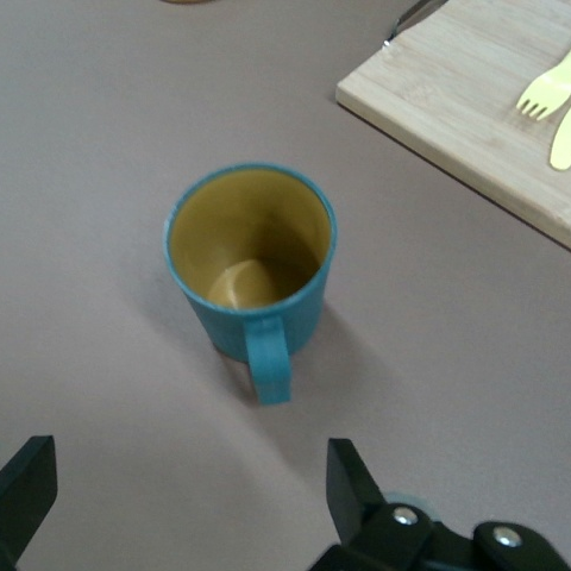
What's the lateral misalignment of the cup at column 251, row 256 relative to the jaws (m)?

0.031 m right

on the wrist cam picture how far up or down is the cup at column 251, row 256 from where the fingers aim
(Unit: m)

0.072 m up

What's the along-axis gap between the gripper tips and the cup at column 251, row 256 (m)?

0.157 m

